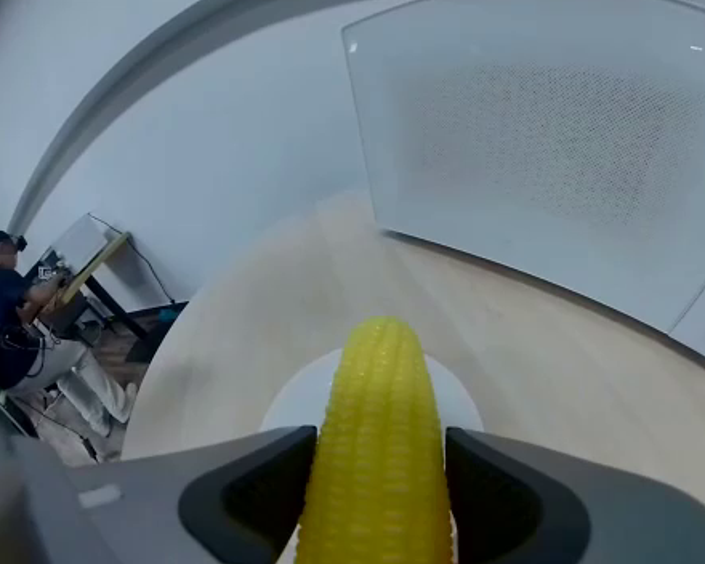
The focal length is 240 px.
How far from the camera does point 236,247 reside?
1.387 metres

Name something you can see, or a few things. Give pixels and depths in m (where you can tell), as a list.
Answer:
- white plate [292, 394]: 0.183 m
- corn cob [375, 553]

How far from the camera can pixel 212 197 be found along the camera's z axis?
3.940 ft

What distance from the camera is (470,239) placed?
0.248 metres

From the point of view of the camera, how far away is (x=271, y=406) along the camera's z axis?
0.591 ft

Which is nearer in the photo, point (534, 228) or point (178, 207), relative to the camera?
point (534, 228)

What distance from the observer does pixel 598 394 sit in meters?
0.119

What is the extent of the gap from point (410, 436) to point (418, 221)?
0.262m

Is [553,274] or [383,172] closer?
[553,274]

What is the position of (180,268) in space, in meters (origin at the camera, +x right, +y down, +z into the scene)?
(-1.196, -0.121, 1.540)

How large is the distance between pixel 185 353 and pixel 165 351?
4.5 centimetres

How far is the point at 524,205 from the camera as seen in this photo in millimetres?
183

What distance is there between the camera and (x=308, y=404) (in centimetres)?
17.5

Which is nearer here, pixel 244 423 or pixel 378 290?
pixel 244 423

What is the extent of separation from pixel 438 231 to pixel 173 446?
14.22 inches

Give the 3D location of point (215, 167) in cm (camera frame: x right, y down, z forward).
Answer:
(-67.4, -57.1, 109.6)

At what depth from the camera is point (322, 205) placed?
1.740 ft

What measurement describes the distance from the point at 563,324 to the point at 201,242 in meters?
1.677
